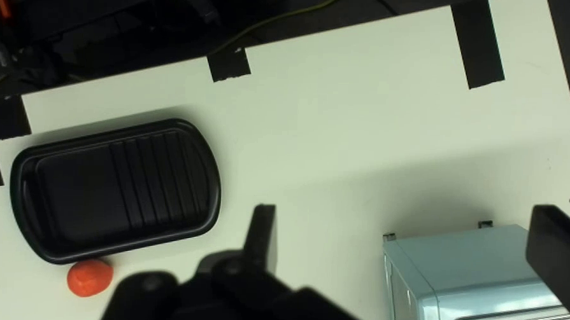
Query: From where the camera stands, is pixel 193,306 or pixel 460,202 closer?
Result: pixel 193,306
Query: depth from camera for pixel 83,247
Result: approximately 625 millimetres
Query: Depth estimate for pixel 111,30, please.
Result: approximately 1264 millimetres
Query: How far do you reckon pixel 460,202 is from pixel 525,98?
Result: approximately 164 millimetres
Query: How far off is pixel 525,98 from whoever took this picture?
Result: approximately 612 millimetres
